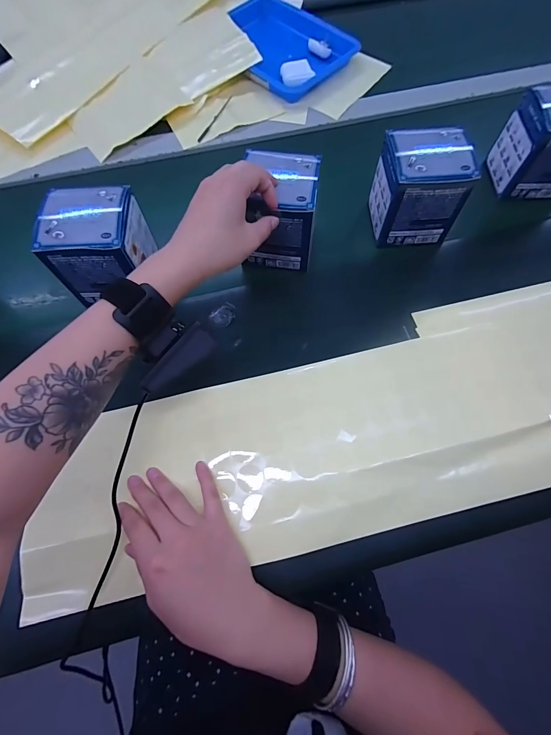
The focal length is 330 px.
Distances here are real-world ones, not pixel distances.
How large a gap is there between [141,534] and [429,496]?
0.25m

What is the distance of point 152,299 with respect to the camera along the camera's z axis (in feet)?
0.78

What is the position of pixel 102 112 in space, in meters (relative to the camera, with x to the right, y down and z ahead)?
(-0.260, -0.384, 0.504)

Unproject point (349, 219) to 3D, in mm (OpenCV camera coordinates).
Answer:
(122, -244, 551)

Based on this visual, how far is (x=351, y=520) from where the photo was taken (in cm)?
29.5

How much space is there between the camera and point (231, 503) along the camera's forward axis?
11.91 inches

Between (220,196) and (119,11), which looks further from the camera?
(119,11)

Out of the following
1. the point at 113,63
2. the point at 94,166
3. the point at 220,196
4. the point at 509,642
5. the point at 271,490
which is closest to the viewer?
the point at 220,196

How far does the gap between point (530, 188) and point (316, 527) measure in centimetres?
48.3

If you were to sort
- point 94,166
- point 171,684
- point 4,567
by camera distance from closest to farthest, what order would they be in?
point 4,567 < point 171,684 < point 94,166

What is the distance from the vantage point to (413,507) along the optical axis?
0.30 meters

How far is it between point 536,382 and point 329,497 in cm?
24.0

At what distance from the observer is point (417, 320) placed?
14.61 inches

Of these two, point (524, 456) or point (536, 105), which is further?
point (536, 105)

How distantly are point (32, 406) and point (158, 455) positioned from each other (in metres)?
0.14

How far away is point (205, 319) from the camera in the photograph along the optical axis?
0.38 m

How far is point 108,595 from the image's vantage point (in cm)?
27.6

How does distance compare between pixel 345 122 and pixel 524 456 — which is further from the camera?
pixel 345 122

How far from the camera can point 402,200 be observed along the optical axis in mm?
355

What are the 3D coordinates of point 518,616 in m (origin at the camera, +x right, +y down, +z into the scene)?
(0.716, 0.732, 0.985)

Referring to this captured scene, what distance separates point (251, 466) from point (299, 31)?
704 millimetres

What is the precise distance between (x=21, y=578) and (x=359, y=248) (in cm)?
57.1

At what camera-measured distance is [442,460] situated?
12.04 inches
